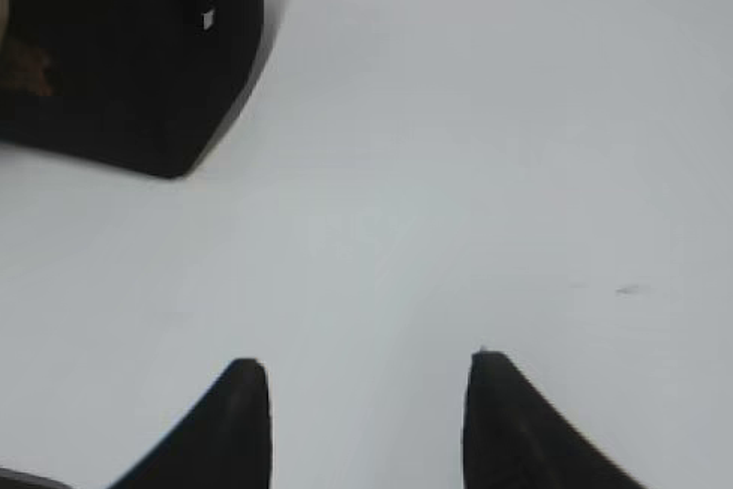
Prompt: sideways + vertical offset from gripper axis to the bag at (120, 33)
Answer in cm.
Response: left by 10.8 cm / up by 2.8 cm

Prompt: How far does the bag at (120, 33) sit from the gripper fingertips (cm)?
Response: 27.4 cm

